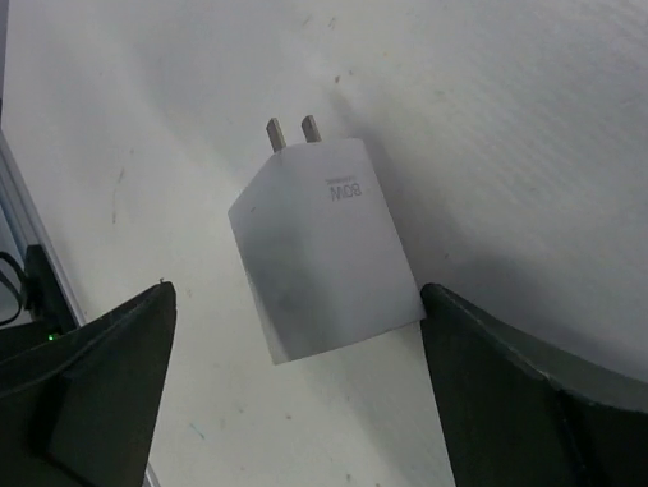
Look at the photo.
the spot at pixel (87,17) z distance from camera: 30.6 centimeters
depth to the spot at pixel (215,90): 21.9 centimeters
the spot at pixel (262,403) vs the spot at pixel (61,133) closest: the spot at pixel (262,403)
